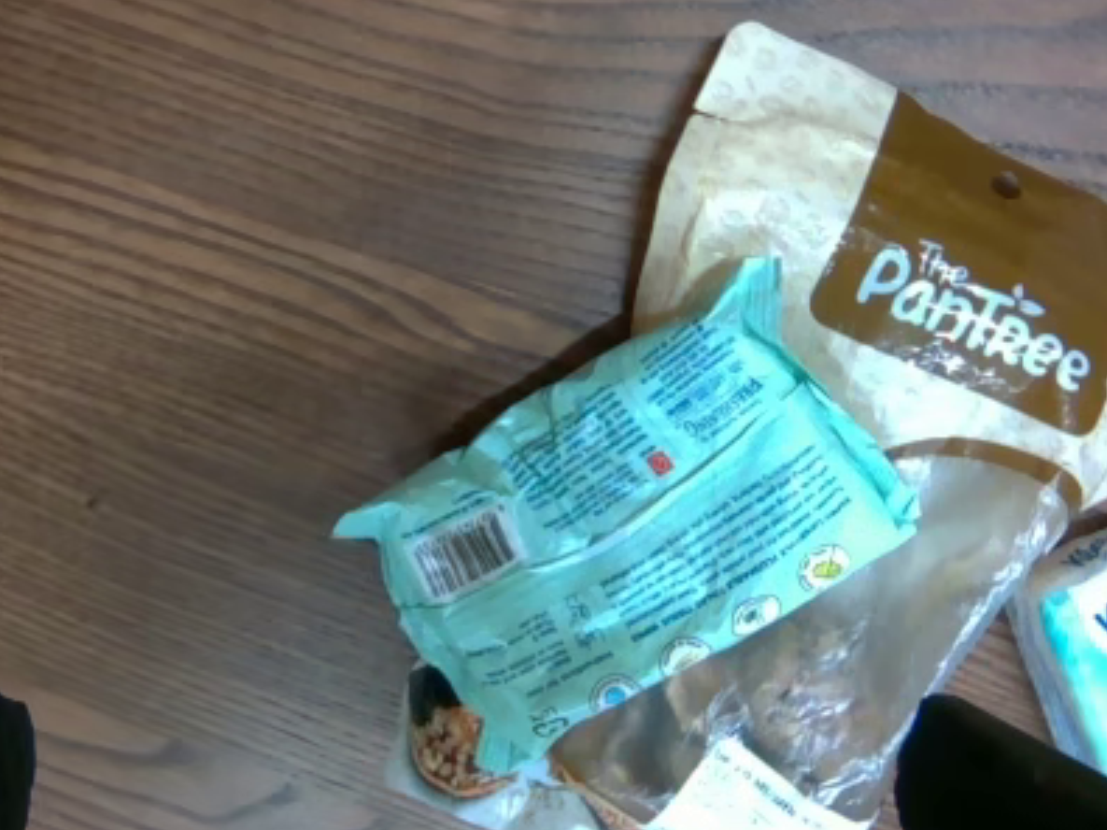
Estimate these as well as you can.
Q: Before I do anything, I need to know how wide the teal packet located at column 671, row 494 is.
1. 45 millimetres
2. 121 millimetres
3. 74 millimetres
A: 3. 74 millimetres
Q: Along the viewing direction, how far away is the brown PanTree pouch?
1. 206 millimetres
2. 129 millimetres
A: 1. 206 millimetres
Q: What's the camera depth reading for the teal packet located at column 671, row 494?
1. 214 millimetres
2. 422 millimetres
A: 1. 214 millimetres
